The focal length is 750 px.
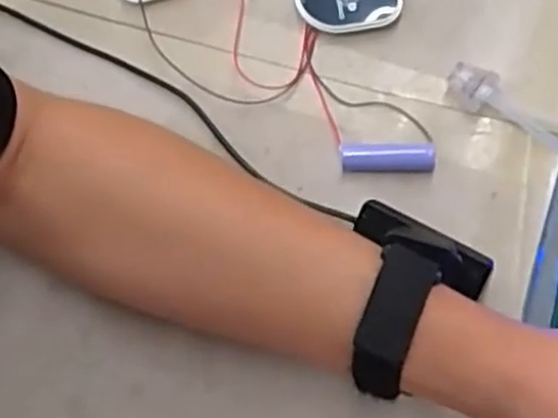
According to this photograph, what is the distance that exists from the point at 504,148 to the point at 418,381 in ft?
0.49

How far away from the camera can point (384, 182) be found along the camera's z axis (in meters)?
0.40

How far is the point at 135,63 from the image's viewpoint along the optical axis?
1.371ft

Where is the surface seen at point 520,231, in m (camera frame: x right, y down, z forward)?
(0.127, 0.012, 0.388)

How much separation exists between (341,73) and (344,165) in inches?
2.14

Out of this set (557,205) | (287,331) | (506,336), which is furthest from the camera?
(557,205)

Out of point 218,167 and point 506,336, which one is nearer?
point 506,336

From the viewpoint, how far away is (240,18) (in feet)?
1.38

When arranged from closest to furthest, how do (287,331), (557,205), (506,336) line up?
(506,336)
(287,331)
(557,205)

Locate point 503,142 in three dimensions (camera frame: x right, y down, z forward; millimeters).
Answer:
(120, -35, 392)

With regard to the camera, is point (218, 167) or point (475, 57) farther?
point (475, 57)

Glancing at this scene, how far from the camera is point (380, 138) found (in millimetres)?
400

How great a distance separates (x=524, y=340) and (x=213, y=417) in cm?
17.1

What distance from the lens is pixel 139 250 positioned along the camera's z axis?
1.068 ft

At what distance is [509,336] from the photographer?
291 millimetres

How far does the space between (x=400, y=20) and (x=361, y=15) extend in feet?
0.08

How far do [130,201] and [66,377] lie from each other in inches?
4.90

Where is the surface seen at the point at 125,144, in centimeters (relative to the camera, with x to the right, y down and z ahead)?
(-6.8, -2.9, 33.5)

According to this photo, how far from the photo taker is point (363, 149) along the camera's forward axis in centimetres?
39.3

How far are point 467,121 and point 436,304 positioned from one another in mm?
135

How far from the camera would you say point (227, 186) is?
13.14 inches

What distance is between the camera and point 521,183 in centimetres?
38.7
